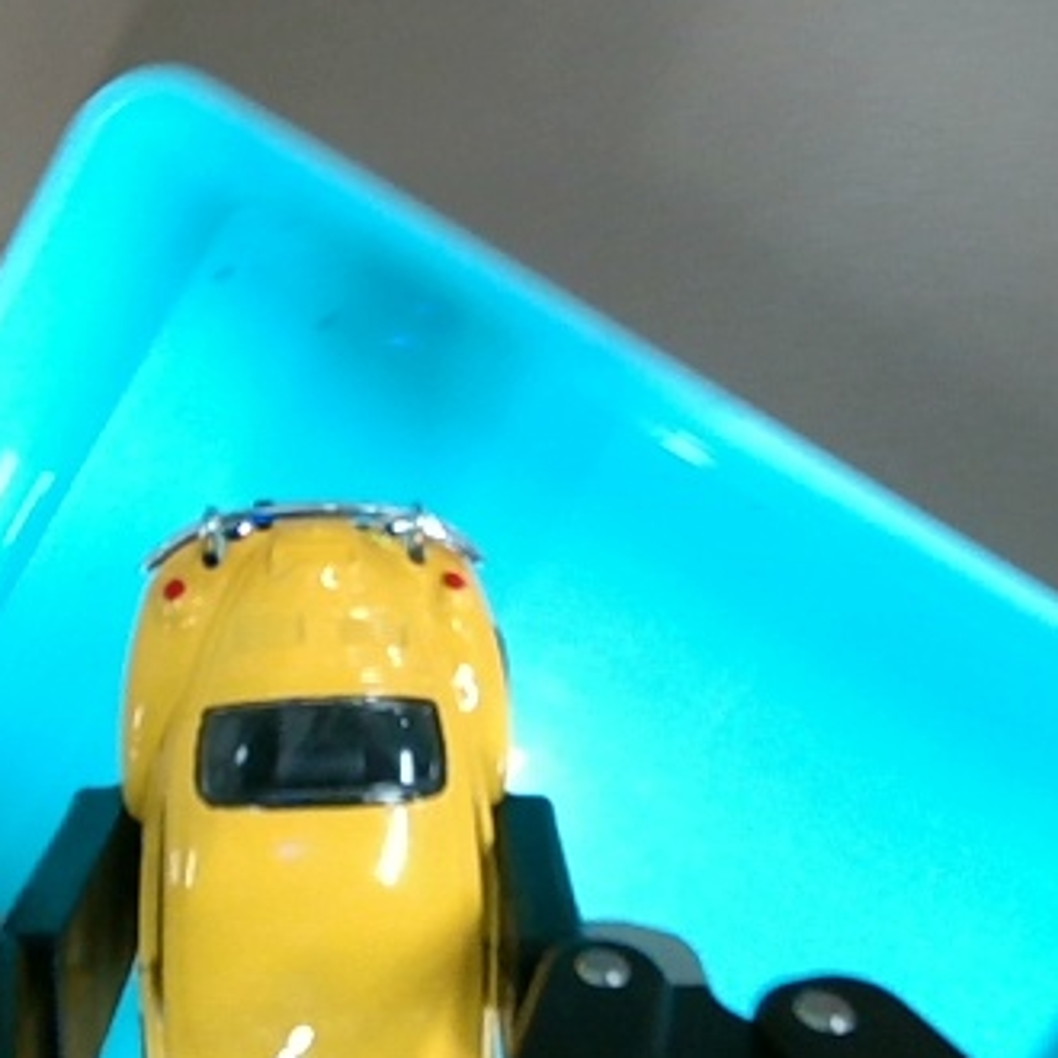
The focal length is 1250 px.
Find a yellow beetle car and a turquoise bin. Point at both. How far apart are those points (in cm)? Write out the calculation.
Yellow beetle car: at (312, 694), depth ≈ 14.1 cm
Turquoise bin: at (831, 745), depth ≈ 31.1 cm
Offset across the image ≈ 12.9 cm
Depth offset = 31.1 − 14.1 = 17.0 cm
Distance = √(offset across the image² + depth offset²) = √(12.9² + 17.0²) = 21.3 cm
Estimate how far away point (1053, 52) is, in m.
0.29
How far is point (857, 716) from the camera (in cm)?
31.1
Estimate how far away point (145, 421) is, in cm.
30.9
